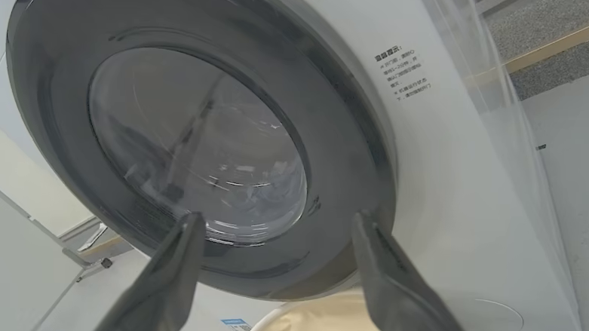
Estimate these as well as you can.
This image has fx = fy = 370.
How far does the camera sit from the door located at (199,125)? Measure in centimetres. About 48.3 cm.
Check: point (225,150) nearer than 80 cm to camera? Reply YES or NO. YES.
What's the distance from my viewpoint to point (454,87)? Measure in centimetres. About 31.7 cm.
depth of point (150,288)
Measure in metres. About 0.078 m.
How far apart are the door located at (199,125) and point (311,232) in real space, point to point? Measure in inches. About 7.9 in.
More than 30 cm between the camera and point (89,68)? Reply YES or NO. YES.
